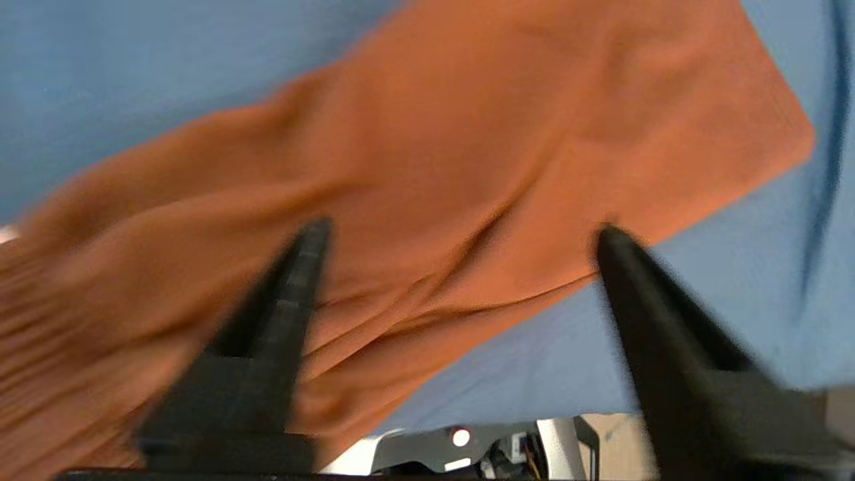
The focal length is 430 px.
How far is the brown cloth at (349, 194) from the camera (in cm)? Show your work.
Physical size ≈ 16.6 cm
Edge pixels: (292, 84), (440, 370)
Apparent size = √((440 − 292)² + (370 − 84)²) = 322 px
Depth = focal length × physical size ÷ apparent size = 430 × 16.6 ÷ 322 = 22.2 cm
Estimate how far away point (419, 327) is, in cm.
23.4
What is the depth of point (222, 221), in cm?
20.3
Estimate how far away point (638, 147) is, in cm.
26.2
